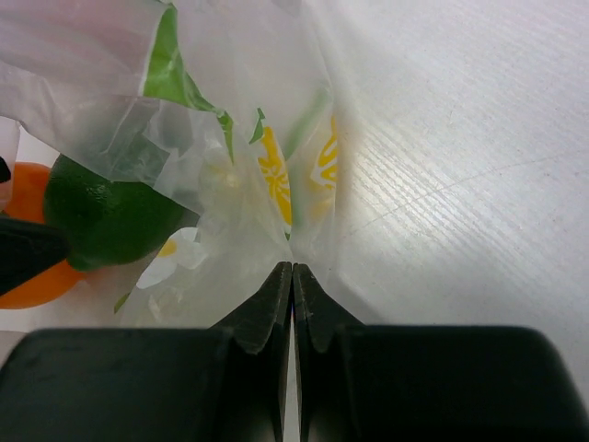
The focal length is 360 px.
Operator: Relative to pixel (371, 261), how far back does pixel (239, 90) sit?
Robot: 33 mm
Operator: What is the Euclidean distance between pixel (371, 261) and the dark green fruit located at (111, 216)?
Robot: 132 mm
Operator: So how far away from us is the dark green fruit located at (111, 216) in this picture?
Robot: 185 mm
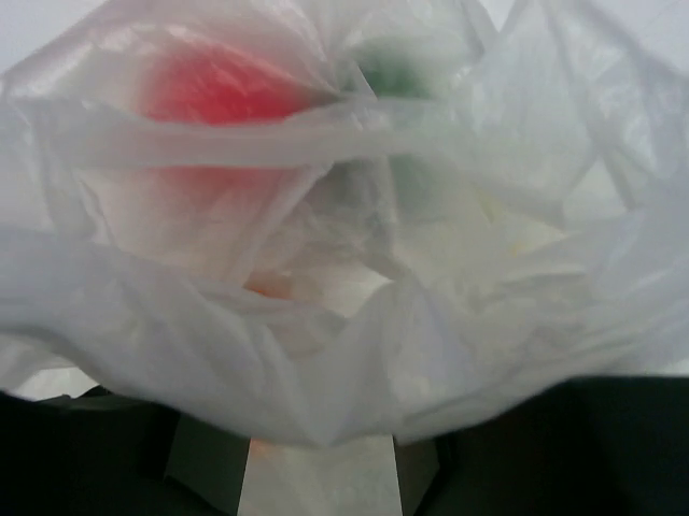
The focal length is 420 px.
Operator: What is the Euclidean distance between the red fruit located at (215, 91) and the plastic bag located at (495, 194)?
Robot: 157 mm
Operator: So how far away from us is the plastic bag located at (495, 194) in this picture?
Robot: 233 mm
